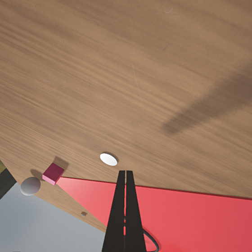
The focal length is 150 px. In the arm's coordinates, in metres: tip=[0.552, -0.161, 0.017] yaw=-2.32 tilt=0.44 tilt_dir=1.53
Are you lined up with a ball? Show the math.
Ball: pixel (30, 185)
Where the gripper would land: (135, 149)
Offset right in the image ≈ -0.221 m
Offset up in the image ≈ -0.209 m
Image right, in the arm's axes = (cos(yaw), sin(yaw)) = (cos(-2.32), sin(-2.32)) = (-0.681, -0.732)
Image up, in the arm's axes = (-sin(yaw), cos(yaw)) = (0.732, -0.681)
Move = offset right × image right + offset up × image up = -0.221 × (-0.681, -0.732) + (-0.209) × (0.732, -0.681) = (-0.002, 0.304) m
Goal = tip + move = (0.552, -0.161) + (-0.002, 0.304) = (0.550, 0.143) m
Length of the move = √((-0.002)² + 0.304²) = 0.304 m
Lined up (within 0.02 m)? 0.304 ≥ 0.02, so no
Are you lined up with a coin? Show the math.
Coin: pixel (109, 158)
Where the gripper would land: (135, 149)
Offset right in the image ≈ -0.029 m
Offset up in the image ≈ -0.029 m
Image right, in the arm's axes = (cos(yaw), sin(yaw)) = (cos(-2.32), sin(-2.32)) = (-0.681, -0.732)
Image up, in the arm's axes = (-sin(yaw), cos(yaw)) = (0.732, -0.681)
Move = offset right × image right + offset up × image up = -0.029 × (-0.681, -0.732) + (-0.029) × (0.732, -0.681) = (-0.001, 0.041) m
Goal = tip + move = (0.552, -0.161) + (-0.001, 0.041) = (0.551, -0.120) m
Length of the move = √((-0.001)² + 0.041²) = 0.041 m
Lined up (within 0.02 m)? 0.041 ≥ 0.02, so no
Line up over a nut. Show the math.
Nut: pixel (83, 214)
Where the gripper would land: (135, 149)
Offset right in the image ≈ -0.127 m
Offset up in the image ≈ -0.349 m
Image right, in the arm's axes = (cos(yaw), sin(yaw)) = (cos(-2.32), sin(-2.32)) = (-0.681, -0.732)
Image up, in the arm's axes = (-sin(yaw), cos(yaw)) = (0.732, -0.681)
Move = offset right × image right + offset up × image up = -0.127 × (-0.681, -0.732) + (-0.349) × (0.732, -0.681) = (-0.169, 0.331) m
Goal = tip + move = (0.552, -0.161) + (-0.169, 0.331) = (0.383, 0.170) m
Length of the move = √((-0.169)² + 0.331²) = 0.372 m
Lined up before the move (within 0.02 m)? 0.372 ≥ 0.02, so no
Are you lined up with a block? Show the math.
Block: pixel (52, 173)
Where the gripper would land: (135, 149)
Offset right in the image ≈ -0.128 m
Offset up in the image ≈ -0.107 m
Image right, in the arm's axes = (cos(yaw), sin(yaw)) = (cos(-2.32), sin(-2.32)) = (-0.681, -0.732)
Image up, in the arm's axes = (-sin(yaw), cos(yaw)) = (0.732, -0.681)
Move = offset right × image right + offset up × image up = -0.128 × (-0.681, -0.732) + (-0.107) × (0.732, -0.681) = (0.009, 0.167) m
Goal = tip + move = (0.552, -0.161) + (0.009, 0.167) = (0.561, 0.006) m
Length of the move = √(0.009² + 0.167²) = 0.167 m
Lined up (within 0.02 m)? 0.167 ≥ 0.02, so no
